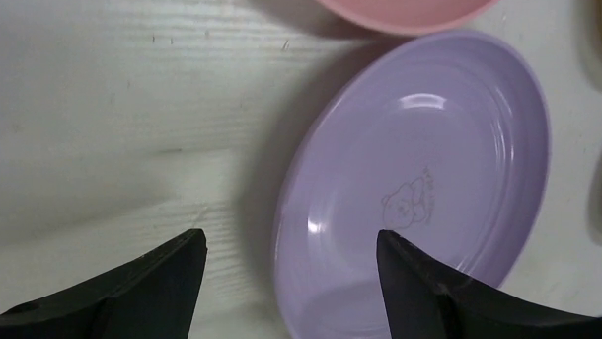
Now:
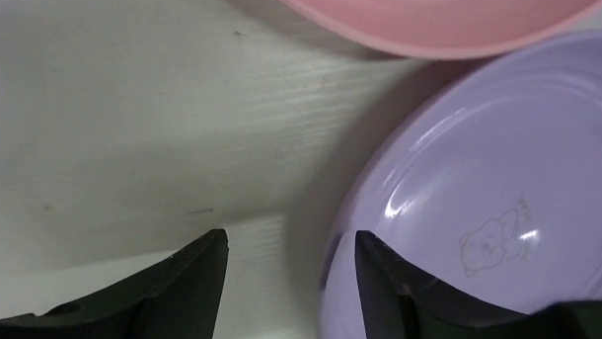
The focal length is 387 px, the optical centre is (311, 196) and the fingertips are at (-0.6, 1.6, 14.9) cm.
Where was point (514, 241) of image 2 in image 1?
[421, 206]
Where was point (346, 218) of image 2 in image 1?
[293, 179]
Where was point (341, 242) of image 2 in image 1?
[288, 206]
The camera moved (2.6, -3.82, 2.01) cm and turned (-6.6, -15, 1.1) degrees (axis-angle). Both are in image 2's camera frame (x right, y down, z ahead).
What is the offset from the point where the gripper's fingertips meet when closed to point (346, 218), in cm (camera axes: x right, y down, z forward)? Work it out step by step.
Same point in image 1: (293, 179)
Lens distortion: small
Without the rotation = (293, 179) rotated by (6.6, 15, -1.1) degrees = (395, 132)
Shift in y = 132 - 218 = -86 px
Pixels from centre = 132 - 196 = -64 px
Depth = (focal length × move down - pixels from centre × move ahead) / shift = (387 × (-3.82) - (-64) × 2.01) / (-86) = (-1478.34 - (-128.64)) / (-86) = -1349.7 / (-86) = 15.7 cm
Right of the camera = (x - centre x) × depth / focal length = (346 - 311) × 15.7 / 387 = 1.4 cm
Down from the camera = (y - centre y) × depth / focal length = (218 - 196) × 15.7 / 387 = 0.9 cm
Offset = (right, down, depth) - fingertips = (1.4, 0.9, 15.7) - (-0.6, 1.6, 14.9) = (2.0, -0.7, 0.8) cm
Between the fingers? maybe
